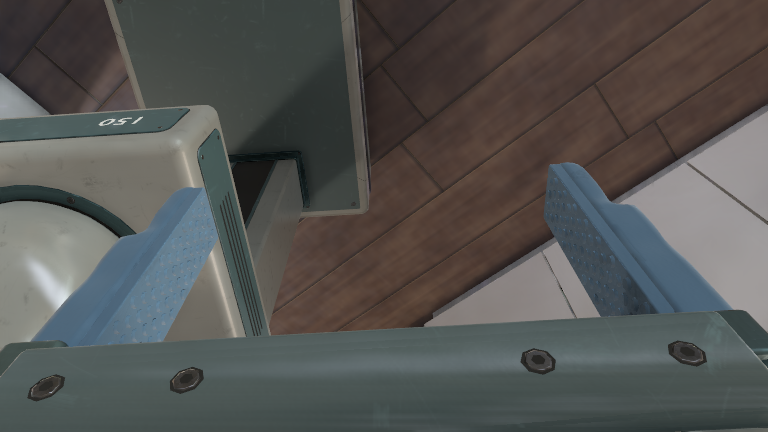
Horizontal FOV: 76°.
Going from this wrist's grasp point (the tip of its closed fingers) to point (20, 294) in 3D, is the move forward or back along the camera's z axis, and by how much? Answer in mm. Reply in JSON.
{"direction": "forward", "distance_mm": 148}

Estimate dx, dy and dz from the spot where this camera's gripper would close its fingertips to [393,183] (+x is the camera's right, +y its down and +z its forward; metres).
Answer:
(0.028, -0.082, 1.152)

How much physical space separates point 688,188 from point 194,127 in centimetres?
111.7

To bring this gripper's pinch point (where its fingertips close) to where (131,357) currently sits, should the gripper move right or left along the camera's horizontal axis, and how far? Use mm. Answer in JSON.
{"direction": "left", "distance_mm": 37}

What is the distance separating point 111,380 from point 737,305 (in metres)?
1.034

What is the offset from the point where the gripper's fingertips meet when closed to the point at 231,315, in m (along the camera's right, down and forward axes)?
(-0.131, 0.091, 0.264)

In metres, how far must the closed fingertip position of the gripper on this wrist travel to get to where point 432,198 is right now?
1.183

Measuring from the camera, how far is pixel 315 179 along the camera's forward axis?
1.032 metres

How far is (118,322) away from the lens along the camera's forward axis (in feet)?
0.348

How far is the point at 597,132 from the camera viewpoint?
124.7 cm

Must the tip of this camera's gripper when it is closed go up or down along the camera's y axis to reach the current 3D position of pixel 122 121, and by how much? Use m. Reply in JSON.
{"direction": "up", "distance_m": 0.069}

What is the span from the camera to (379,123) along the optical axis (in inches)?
48.52

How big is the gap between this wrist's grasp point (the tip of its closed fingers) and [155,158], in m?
0.249

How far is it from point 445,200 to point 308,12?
644 mm

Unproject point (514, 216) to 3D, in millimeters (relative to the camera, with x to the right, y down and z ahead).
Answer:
(363, 1, 1368)

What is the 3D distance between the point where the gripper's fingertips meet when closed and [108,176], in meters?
0.278

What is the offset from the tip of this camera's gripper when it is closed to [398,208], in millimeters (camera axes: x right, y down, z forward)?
(42, -16, 1190)

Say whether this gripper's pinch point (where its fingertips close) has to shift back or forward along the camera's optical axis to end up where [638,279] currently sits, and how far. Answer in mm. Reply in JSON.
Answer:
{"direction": "back", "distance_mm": 60}

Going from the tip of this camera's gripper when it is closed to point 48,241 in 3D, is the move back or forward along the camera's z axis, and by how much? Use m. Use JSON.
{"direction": "forward", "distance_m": 0.171}

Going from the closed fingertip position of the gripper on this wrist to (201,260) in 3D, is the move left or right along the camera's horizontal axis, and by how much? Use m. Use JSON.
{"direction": "left", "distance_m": 0.054}
